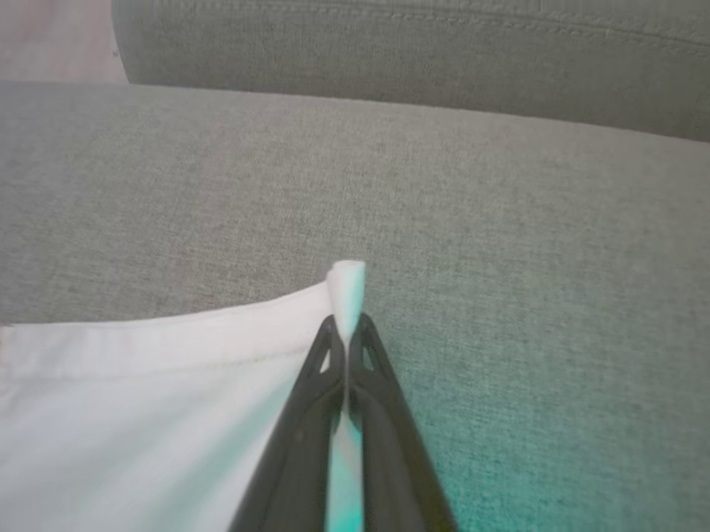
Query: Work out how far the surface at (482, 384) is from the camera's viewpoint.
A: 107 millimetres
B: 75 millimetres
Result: A
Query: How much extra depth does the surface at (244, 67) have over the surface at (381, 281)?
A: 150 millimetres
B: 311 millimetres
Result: A
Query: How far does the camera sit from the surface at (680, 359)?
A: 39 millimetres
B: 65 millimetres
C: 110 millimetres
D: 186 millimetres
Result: C
